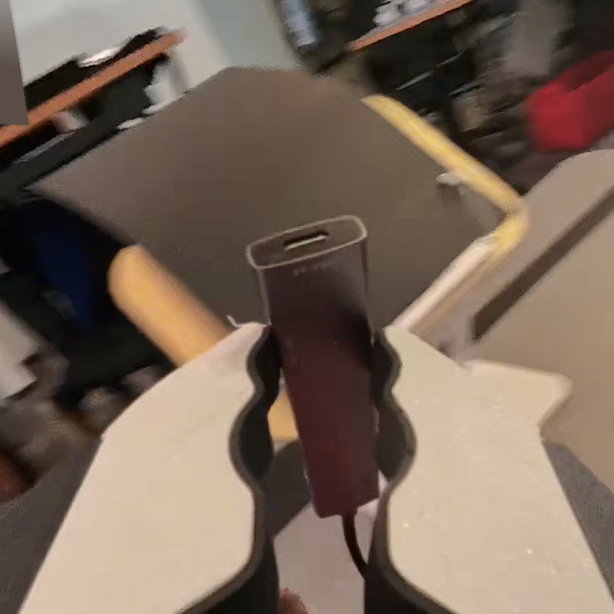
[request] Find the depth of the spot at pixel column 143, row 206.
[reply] approximately 22.3 inches
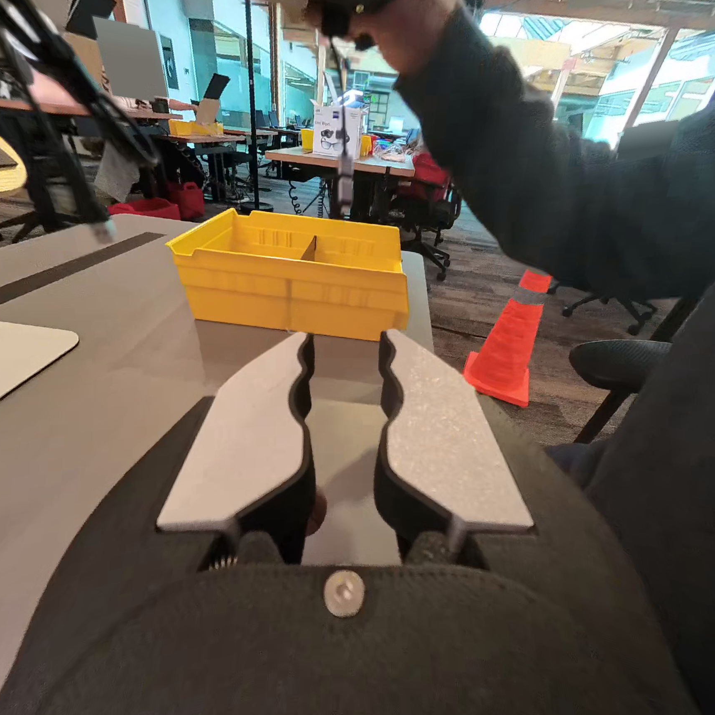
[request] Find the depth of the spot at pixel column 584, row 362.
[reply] approximately 13.9 inches
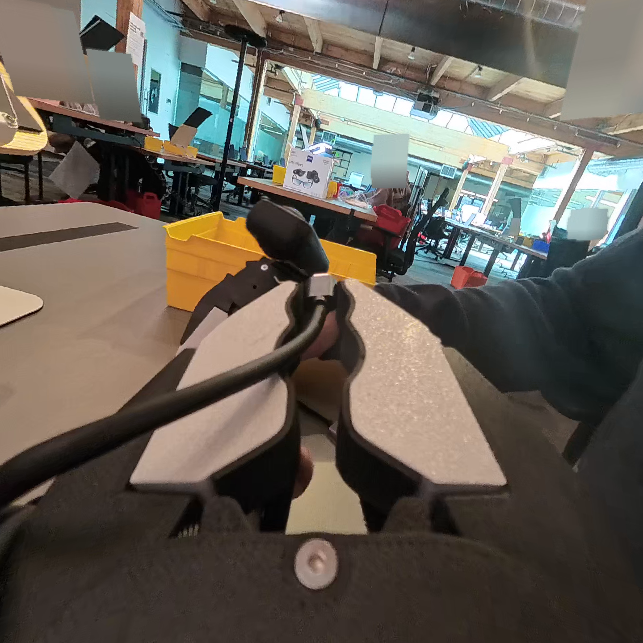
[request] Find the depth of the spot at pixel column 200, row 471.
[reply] approximately 2.6 inches
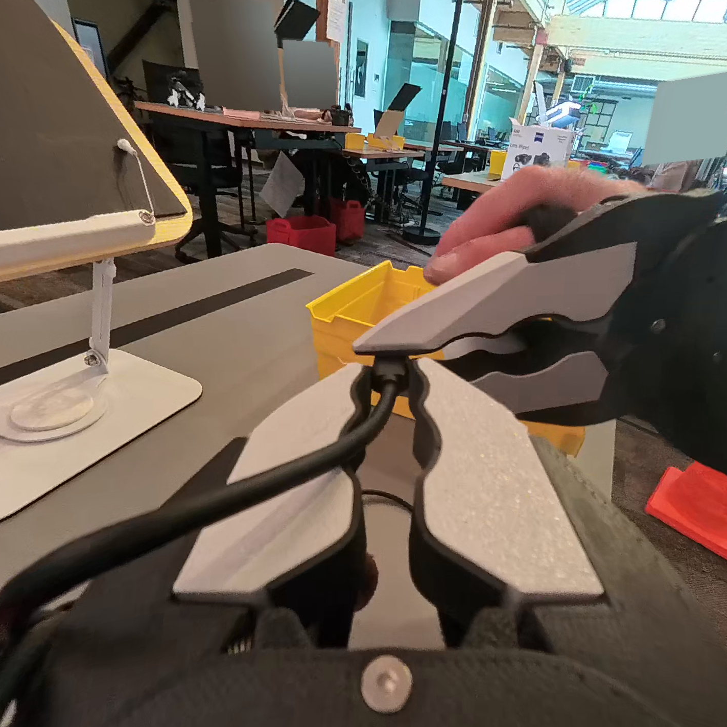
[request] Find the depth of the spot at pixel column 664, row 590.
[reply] approximately 2.2 inches
